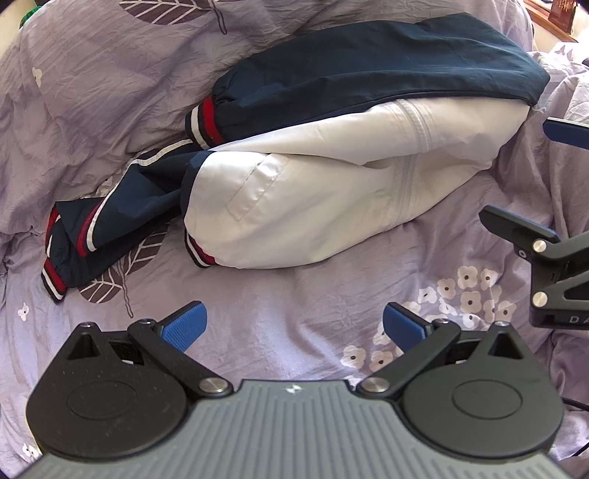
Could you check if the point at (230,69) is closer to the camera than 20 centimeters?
No.
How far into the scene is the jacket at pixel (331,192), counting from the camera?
23.4 centimeters.
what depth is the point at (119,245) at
31.3 centimeters.
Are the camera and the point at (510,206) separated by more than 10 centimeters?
Yes.
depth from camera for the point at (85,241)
28.0 centimeters.
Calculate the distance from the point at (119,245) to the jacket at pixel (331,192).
28.3 centimeters.
